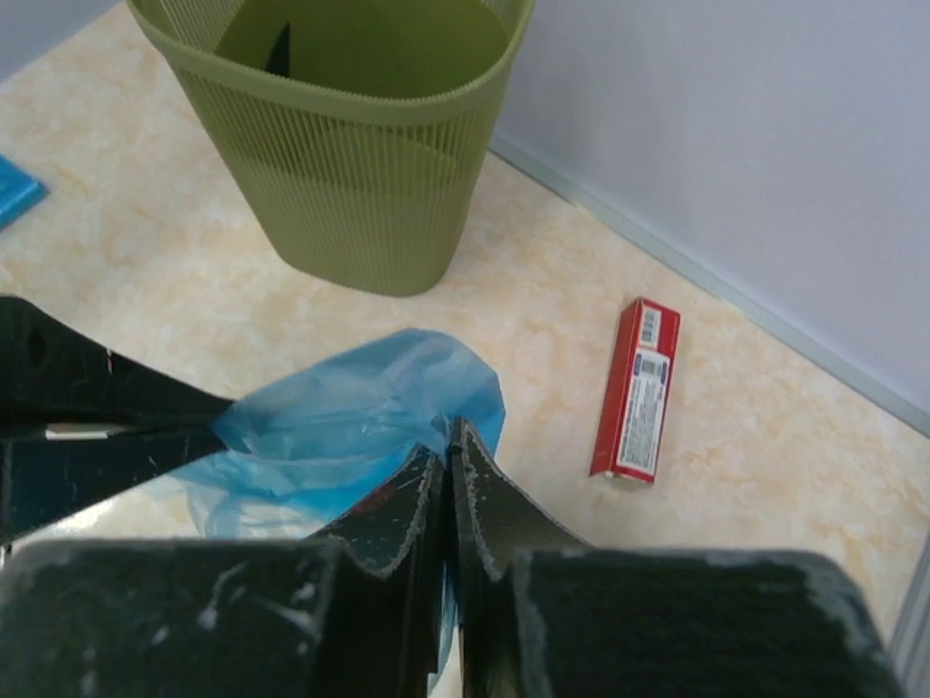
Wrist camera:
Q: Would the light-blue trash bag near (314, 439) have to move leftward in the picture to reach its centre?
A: no
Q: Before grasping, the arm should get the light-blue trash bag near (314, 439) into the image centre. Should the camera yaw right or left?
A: left
